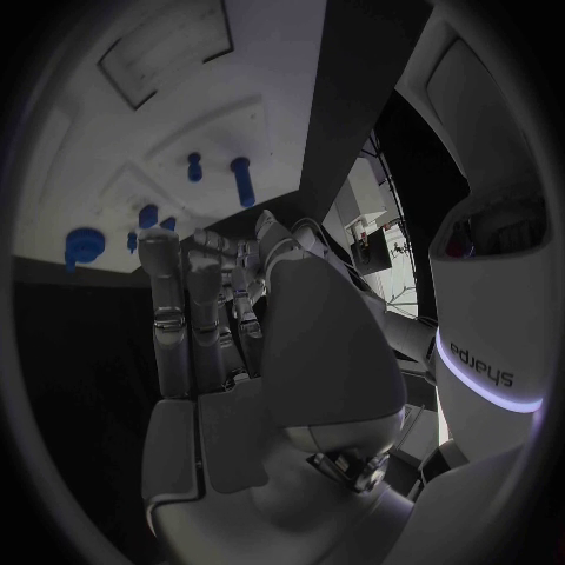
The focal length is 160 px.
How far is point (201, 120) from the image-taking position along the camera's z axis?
0.094m

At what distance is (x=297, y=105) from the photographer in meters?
0.112

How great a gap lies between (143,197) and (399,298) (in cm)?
406.5

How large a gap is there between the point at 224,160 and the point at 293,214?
0.784ft

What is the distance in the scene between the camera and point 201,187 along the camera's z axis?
0.538 ft

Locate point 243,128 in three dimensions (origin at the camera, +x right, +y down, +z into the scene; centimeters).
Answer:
(-3.2, -11.0, 11.5)

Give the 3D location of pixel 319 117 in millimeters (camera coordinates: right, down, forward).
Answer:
(43, -140, 131)

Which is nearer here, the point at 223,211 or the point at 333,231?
the point at 223,211

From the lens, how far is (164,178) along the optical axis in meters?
0.124

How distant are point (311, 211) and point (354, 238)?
4.990 feet

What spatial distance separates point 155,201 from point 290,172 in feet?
0.588

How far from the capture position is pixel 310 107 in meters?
0.118

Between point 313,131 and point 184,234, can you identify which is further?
point 184,234

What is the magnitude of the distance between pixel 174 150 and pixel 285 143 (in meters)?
0.116

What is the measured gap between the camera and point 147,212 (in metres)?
0.140

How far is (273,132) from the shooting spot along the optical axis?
13.5 centimetres

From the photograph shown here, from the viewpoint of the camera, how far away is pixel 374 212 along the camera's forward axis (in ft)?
4.718

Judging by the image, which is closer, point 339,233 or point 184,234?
point 184,234

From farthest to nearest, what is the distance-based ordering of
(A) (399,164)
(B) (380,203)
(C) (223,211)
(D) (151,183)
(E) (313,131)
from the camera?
(B) (380,203) → (A) (399,164) → (C) (223,211) → (E) (313,131) → (D) (151,183)

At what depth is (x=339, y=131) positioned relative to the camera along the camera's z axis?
155 millimetres

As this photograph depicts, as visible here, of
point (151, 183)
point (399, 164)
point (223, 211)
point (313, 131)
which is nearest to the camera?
point (151, 183)

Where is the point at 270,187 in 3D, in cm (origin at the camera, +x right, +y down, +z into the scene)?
(-1.3, -11.4, 22.5)

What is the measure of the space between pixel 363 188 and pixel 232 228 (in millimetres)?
1655
